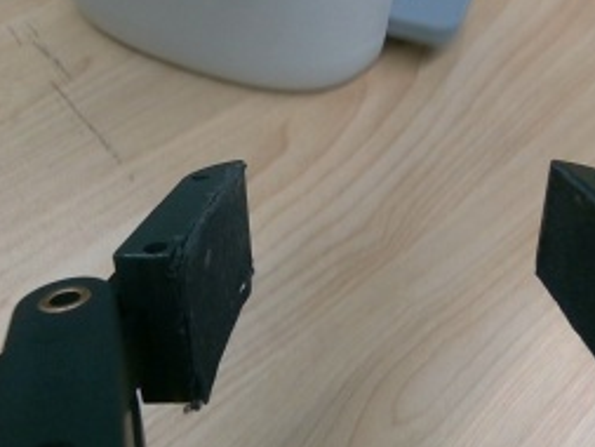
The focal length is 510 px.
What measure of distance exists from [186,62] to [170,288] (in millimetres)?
199

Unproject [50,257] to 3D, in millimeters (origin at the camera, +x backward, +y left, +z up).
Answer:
(-214, 97, -13)

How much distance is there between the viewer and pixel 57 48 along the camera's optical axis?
0.27 metres

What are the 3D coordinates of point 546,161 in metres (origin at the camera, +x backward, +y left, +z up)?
(-0.230, -0.119, 0.030)

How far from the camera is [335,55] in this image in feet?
0.76

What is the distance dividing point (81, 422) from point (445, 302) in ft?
0.54

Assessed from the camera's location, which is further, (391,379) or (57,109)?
(57,109)

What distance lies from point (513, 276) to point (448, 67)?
0.12 meters

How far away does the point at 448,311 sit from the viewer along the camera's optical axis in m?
0.20

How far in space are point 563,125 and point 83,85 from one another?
237mm

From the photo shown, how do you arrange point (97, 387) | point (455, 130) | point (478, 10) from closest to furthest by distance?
1. point (97, 387)
2. point (455, 130)
3. point (478, 10)

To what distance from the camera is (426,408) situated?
180 millimetres

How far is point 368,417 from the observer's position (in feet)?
0.59

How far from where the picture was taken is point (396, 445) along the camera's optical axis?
0.17 m

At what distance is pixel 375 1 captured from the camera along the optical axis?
0.22 meters

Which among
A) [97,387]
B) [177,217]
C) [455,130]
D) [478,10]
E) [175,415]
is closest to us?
[97,387]

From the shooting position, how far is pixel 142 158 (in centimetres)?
23.6

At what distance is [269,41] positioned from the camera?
0.22 m

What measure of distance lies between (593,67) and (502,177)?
9.9 centimetres

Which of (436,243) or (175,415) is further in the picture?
(436,243)

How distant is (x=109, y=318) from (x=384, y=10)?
200 mm

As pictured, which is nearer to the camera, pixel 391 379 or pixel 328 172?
pixel 391 379

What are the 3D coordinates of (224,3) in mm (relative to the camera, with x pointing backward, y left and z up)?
(-210, 29, 90)
